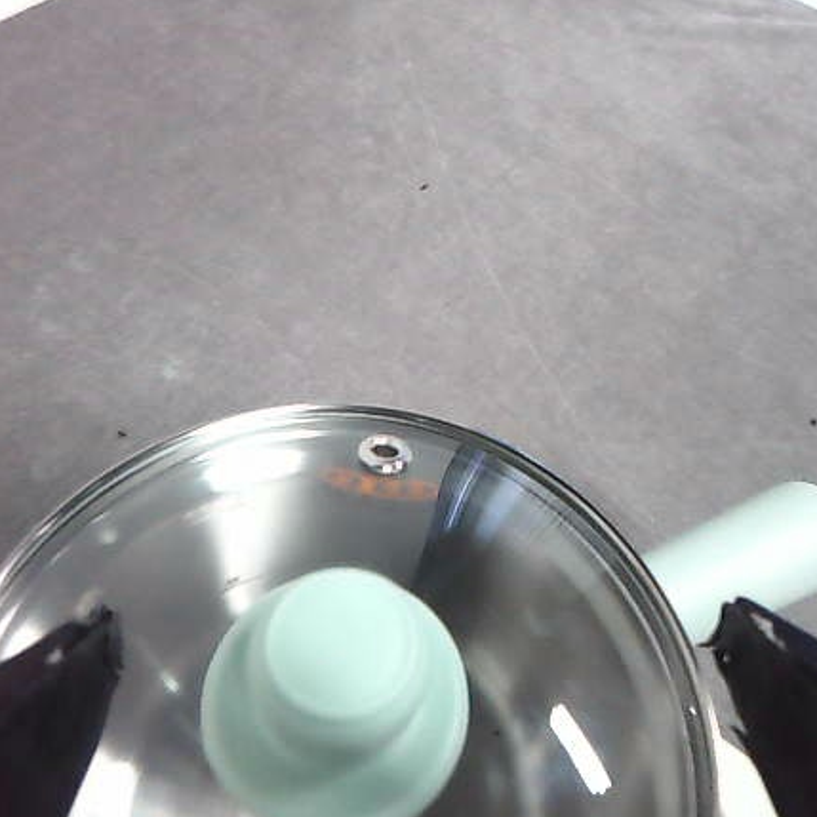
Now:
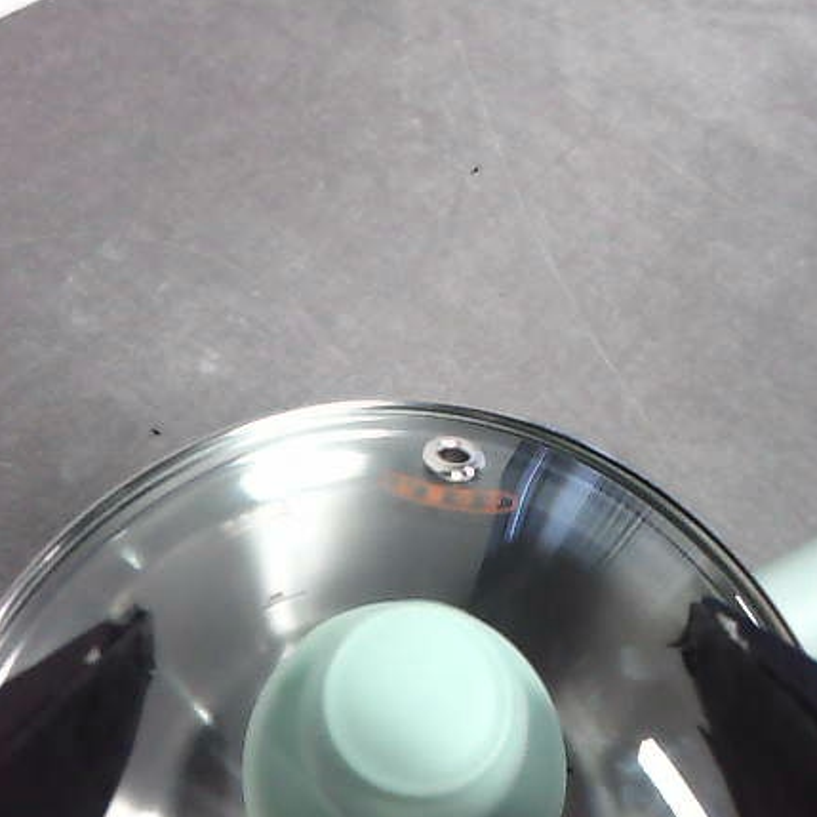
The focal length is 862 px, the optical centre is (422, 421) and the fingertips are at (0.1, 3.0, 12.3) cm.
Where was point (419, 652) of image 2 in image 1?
[343, 606]
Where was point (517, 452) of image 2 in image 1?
[439, 448]
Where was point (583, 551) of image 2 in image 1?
[495, 532]
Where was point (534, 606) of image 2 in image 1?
[450, 577]
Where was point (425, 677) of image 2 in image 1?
[348, 624]
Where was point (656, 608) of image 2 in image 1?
[553, 578]
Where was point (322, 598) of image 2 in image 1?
[273, 580]
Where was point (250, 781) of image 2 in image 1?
[208, 721]
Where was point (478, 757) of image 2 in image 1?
[390, 685]
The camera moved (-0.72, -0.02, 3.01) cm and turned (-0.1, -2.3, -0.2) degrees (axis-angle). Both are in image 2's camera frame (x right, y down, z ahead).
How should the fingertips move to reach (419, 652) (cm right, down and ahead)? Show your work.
Same point in image 1: (343, 606)
Lens distortion: small
Corrected for the turn = (343, 606) rotated by (0.1, 2.3, 0.2) degrees = (377, 604)
Shift in y = 604 - 652 = -48 px
Pixels from centre = 604 - 421 = 183 px
Depth = (focal length * move down - pixels from centre * move ahead) / shift = (862 * (-0.02) - 183 * 3.01) / (-48) = (-17.24 - 550.83) / (-48) = -568.07 / (-48) = 11.8 cm
Right of the camera = (x - centre x) * depth / focal length = (419 - 422) * 11.8 / 862 = 0.0 cm
Down from the camera = (y - centre y) * depth / focal length = (652 - 421) * 11.8 / 862 = 3.2 cm
From the fingertips = (right, down, depth) - fingertips = (0.0, 3.2, 11.8) - (0.1, 3.0, 12.3) = (-0.1, 0.2, -0.5) cm
Would the fingertips close on that exact spot? yes
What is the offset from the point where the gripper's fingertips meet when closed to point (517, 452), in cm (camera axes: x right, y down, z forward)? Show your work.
Same point in image 1: (439, 448)
Lens distortion: small
Corrected for the turn = (439, 448) rotated by (0.1, 2.3, 0.2) degrees = (474, 447)
Shift in x = 474 - 517 = -43 px
Pixels from centre = 474 - 422 = 52 px
Depth = (focal length * move right - pixels from centre * move ahead) / shift = (862 * (-0.72) - 52 * 3.01) / (-43) = (-620.64 - 156.52) / (-43) = -777.16 / (-43) = 18.1 cm
Right of the camera = (x - centre x) * depth / focal length = (517 - 422) * 18.1 / 862 = 2.0 cm
Down from the camera = (y - centre y) * depth / focal length = (452 - 421) * 18.1 / 862 = 0.7 cm
From the fingertips = (right, down, depth) - fingertips = (2.0, 0.7, 18.1) - (0.1, 3.0, 12.3) = (1.9, -2.3, 5.8) cm
Would the fingertips close on that exact spot? no
